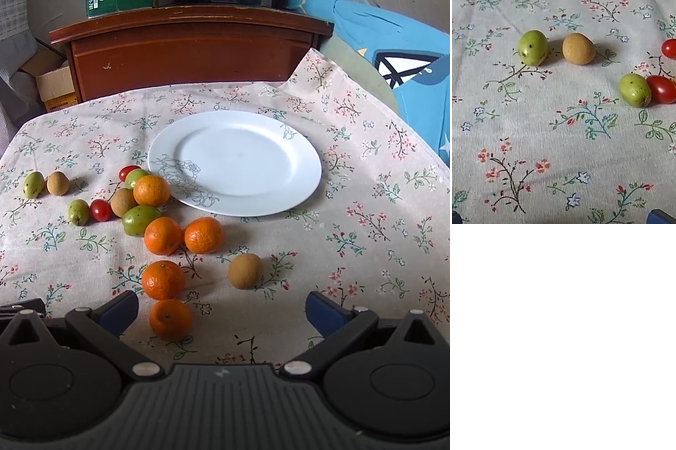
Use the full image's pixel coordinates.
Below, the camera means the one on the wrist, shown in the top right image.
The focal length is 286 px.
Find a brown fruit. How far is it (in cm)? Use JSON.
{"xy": [578, 49], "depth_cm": 23.5}
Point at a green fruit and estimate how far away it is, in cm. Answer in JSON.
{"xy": [532, 47], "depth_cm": 23.9}
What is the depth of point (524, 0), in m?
0.315
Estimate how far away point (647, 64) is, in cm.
24.6
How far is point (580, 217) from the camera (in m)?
0.183
